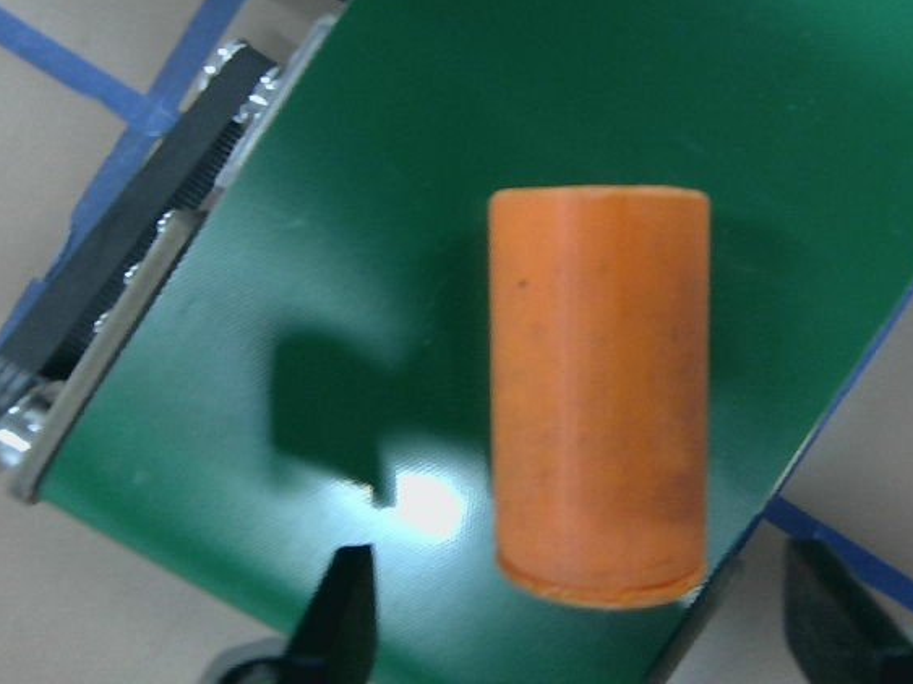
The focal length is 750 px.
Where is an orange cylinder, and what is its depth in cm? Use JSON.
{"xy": [600, 269], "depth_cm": 14.5}
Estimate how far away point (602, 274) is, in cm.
14.5
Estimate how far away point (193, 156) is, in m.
0.189
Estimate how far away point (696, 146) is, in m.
0.177
